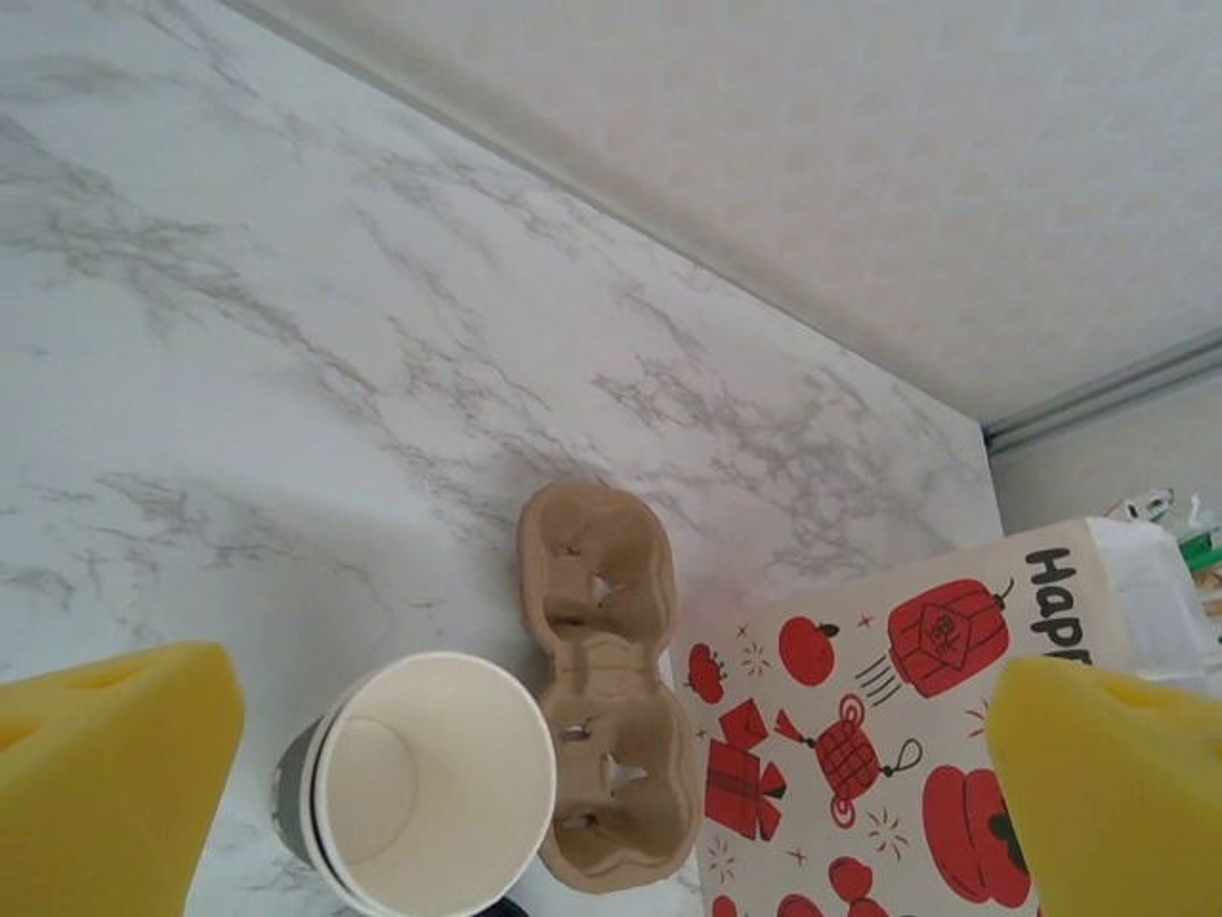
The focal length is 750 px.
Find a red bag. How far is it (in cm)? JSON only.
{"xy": [896, 707], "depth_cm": 36.2}
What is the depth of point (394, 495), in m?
0.425
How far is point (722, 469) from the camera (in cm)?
59.6
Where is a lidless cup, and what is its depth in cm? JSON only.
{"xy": [432, 784], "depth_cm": 34.1}
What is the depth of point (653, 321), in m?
0.615
